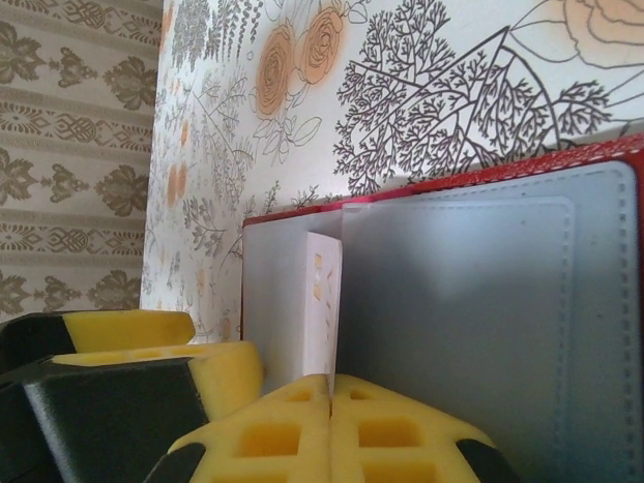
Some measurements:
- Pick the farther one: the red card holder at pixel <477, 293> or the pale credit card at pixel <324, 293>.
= pale credit card
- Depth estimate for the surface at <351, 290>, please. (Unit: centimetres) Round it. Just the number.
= 11
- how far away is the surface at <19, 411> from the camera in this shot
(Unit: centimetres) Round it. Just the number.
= 9
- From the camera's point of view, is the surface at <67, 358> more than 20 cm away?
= No
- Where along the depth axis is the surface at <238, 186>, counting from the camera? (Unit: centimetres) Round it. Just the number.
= 21
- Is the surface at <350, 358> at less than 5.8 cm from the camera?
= No
